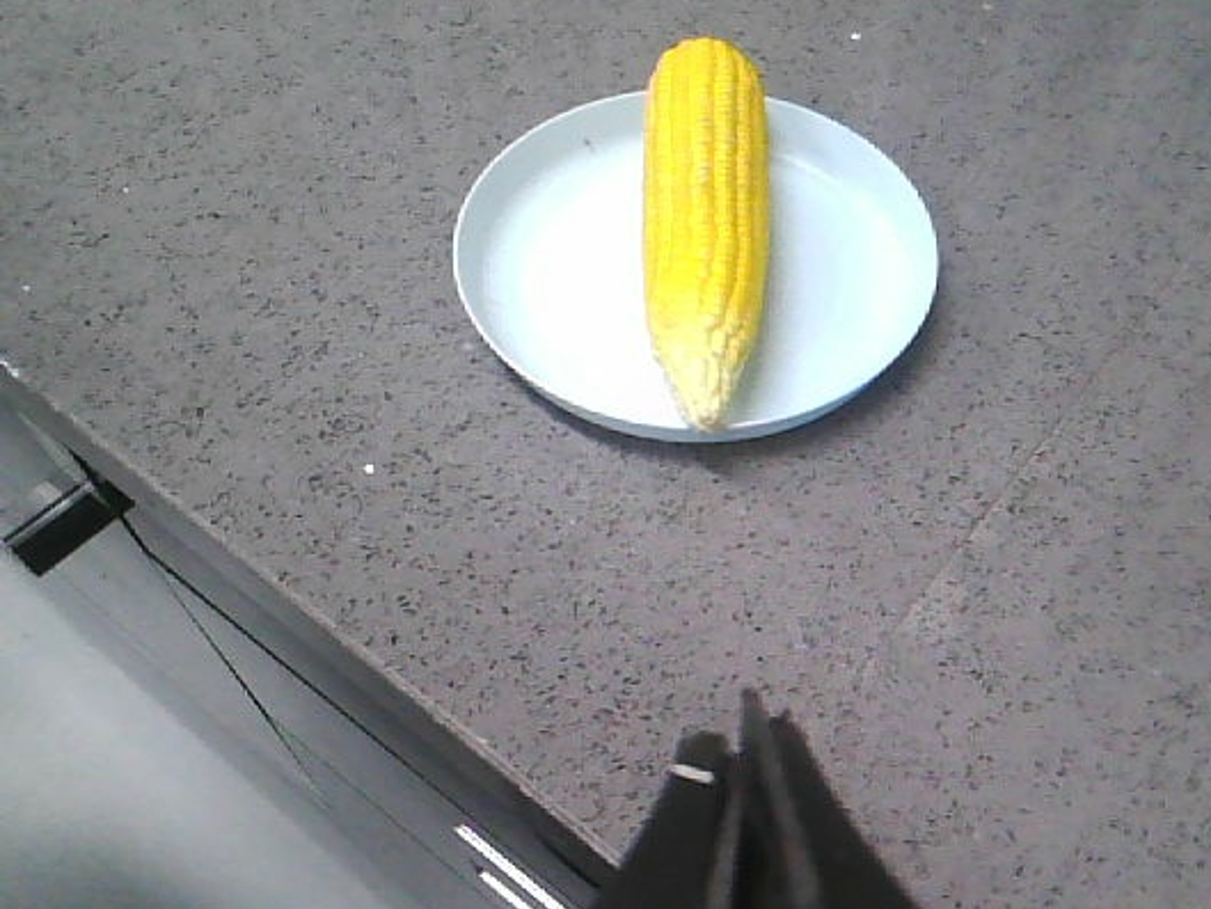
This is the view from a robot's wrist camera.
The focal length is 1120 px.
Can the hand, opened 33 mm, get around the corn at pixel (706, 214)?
No
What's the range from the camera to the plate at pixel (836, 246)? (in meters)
About 0.455 m.
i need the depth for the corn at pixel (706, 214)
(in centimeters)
The camera is 39.6 cm from the corn at pixel (706, 214).
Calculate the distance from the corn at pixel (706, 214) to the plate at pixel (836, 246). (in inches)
Close to 3.1 in.
